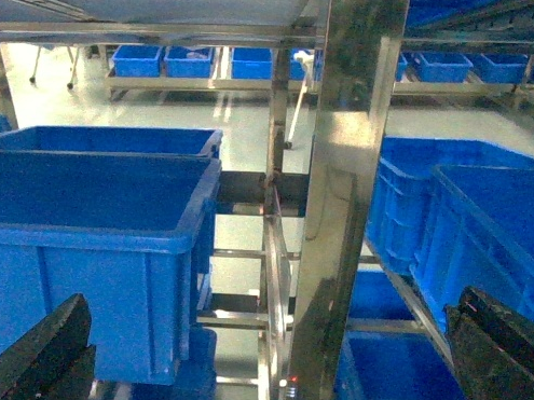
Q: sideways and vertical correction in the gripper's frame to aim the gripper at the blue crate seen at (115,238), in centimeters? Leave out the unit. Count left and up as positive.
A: +10.9, -14.0
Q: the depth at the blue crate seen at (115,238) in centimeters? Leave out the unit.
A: 37.4
